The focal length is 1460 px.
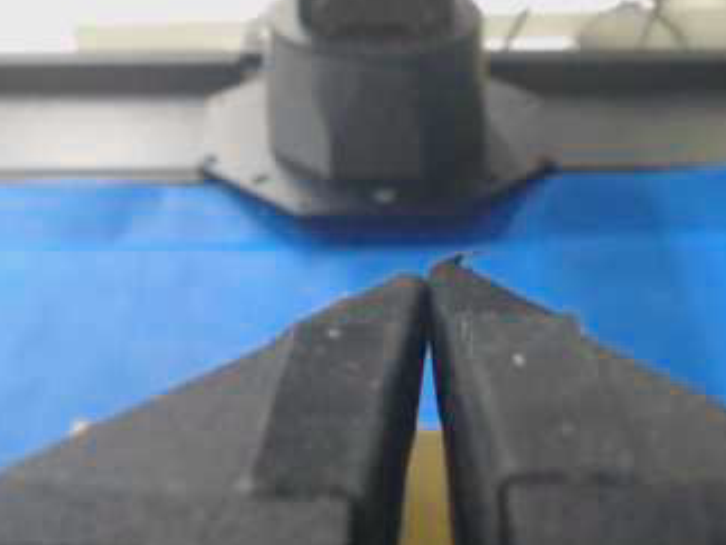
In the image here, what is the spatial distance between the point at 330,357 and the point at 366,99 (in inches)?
24.56

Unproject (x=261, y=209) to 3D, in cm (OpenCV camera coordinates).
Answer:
(-5.6, -3.5, 80.2)

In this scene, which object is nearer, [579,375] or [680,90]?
[579,375]

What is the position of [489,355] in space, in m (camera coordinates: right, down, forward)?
(0.011, 0.007, 0.121)

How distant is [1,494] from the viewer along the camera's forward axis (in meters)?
0.089

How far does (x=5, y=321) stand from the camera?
0.710 m

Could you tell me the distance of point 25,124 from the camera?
89.4 centimetres

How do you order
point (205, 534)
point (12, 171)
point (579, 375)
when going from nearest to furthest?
point (205, 534)
point (579, 375)
point (12, 171)

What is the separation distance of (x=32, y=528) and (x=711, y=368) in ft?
1.930

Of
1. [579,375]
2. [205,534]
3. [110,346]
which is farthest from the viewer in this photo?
[110,346]

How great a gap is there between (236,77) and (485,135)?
199mm

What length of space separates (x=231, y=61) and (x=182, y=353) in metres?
0.306

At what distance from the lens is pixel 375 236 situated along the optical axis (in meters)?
0.775

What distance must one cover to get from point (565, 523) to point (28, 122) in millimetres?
842

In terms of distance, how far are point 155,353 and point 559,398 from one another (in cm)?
58.8

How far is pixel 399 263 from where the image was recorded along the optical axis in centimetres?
74.9

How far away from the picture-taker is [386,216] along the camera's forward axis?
773 mm

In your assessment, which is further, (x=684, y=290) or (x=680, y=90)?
(x=680, y=90)

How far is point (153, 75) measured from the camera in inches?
36.77

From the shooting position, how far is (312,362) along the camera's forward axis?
0.119 m

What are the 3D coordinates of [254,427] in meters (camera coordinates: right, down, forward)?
(-0.008, 0.011, 0.104)

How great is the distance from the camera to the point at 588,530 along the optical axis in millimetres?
90
